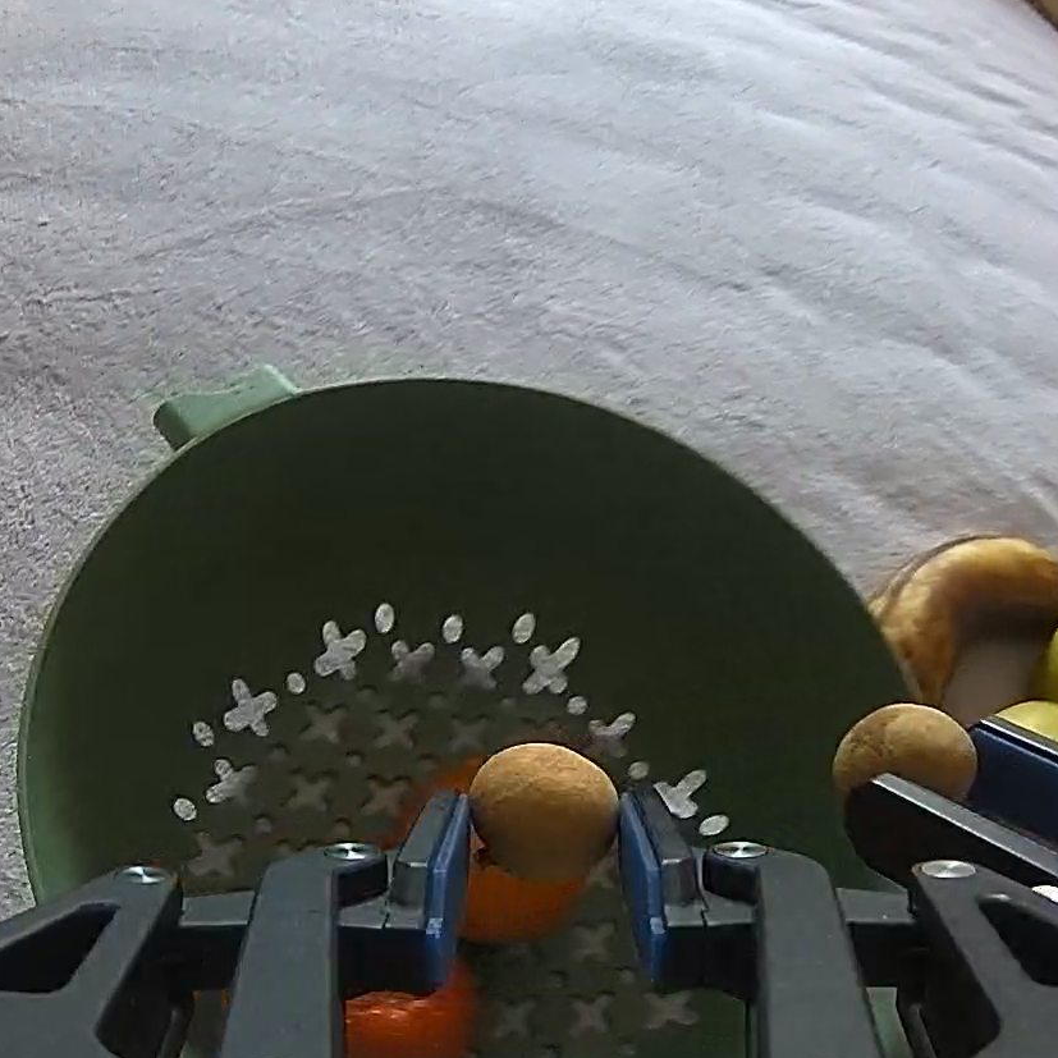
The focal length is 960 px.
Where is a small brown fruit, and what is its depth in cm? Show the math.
Location: (545, 807)
Edges: (543, 743), (543, 880)
Size in the image = 880 - 743 = 137 px
Real size ~ 2.2 cm
Distance = focal length * real size / size in the image = 960 * 2.2 / 137 = 15.4 cm
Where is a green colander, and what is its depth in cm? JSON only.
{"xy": [360, 589], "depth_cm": 25.8}
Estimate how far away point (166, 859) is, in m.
0.208
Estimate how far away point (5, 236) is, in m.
0.306
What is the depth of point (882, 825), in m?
0.155
